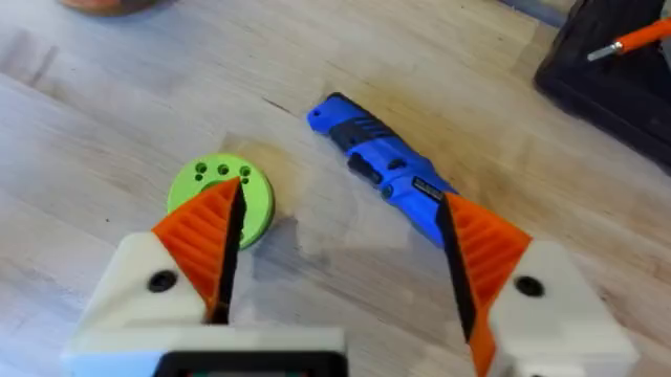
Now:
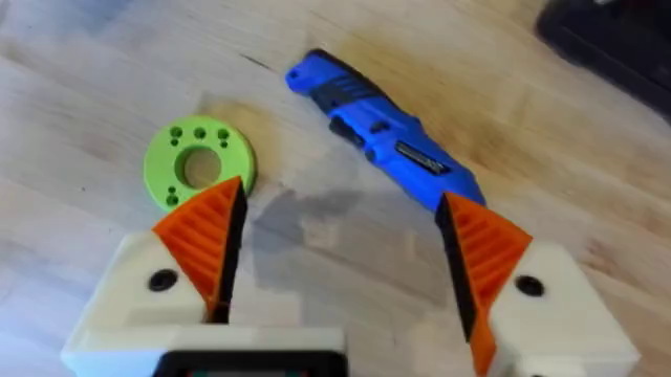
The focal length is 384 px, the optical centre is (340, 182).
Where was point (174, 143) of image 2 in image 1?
[198, 178]
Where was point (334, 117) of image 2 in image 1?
[353, 154]
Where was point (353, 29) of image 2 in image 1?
[368, 80]
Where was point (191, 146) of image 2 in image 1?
[214, 181]
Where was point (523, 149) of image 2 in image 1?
[529, 194]
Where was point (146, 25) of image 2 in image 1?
[178, 71]
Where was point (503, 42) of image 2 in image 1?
[507, 95]
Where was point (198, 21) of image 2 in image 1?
[226, 68]
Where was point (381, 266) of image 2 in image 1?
[392, 305]
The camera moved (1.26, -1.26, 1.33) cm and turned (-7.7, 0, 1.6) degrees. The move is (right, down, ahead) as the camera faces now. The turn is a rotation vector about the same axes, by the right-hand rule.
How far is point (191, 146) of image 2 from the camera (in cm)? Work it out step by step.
Same point in image 1: (214, 181)
Lens distortion: small
Without the rotation = (214, 181) rotated by (7.7, 0, -1.6) degrees = (212, 133)
Parallax in x = 212 − 191 = 21 px
Pixels from centre = 212 − 340 = -128 px
Depth = (focal length × move right − pixels from centre × move ahead) ÷ parallax = (384 × 1.26 − (-128) × 1.33) ÷ 21 = (483.84 − (-170.24)) ÷ 21 = 654.08 ÷ 21 = 31.1 cm
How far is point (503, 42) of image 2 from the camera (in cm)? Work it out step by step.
Same point in image 1: (507, 95)
Lens distortion: small
Without the rotation = (507, 95) rotated by (7.7, 0, -1.6) degrees = (511, 34)
Parallax in x = 511 − 503 = 8 px, too small to triangulate
Estimated depth ≈ 36.8 cm
